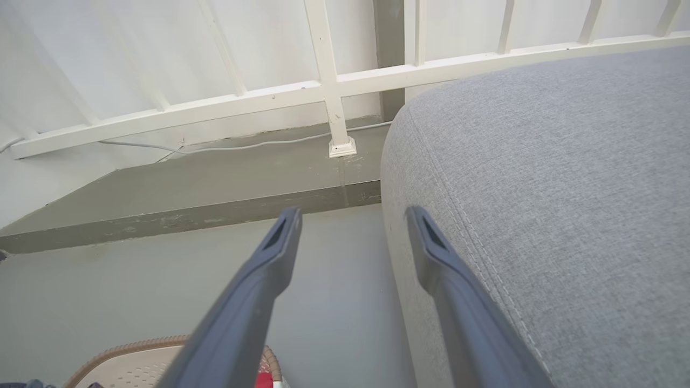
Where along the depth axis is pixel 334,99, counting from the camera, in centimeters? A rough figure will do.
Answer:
about 59 centimeters
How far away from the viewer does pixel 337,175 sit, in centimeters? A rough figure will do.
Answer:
about 61 centimeters
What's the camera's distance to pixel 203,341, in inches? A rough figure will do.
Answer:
about 2 inches
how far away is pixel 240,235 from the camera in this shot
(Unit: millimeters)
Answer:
about 618 millimeters
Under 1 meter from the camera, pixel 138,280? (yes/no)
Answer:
yes
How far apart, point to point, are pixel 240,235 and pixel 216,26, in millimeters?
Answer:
about 434 millimeters
